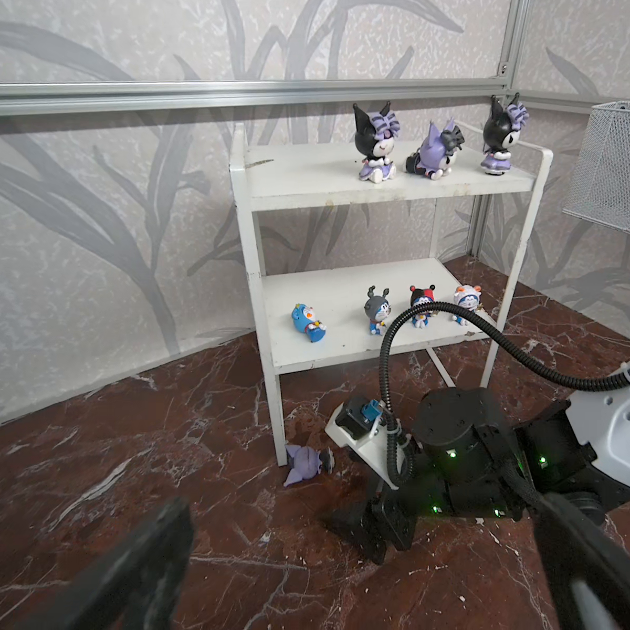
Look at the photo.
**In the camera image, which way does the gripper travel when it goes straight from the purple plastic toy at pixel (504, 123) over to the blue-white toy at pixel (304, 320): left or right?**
left

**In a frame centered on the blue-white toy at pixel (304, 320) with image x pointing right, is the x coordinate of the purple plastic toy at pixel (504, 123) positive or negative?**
positive

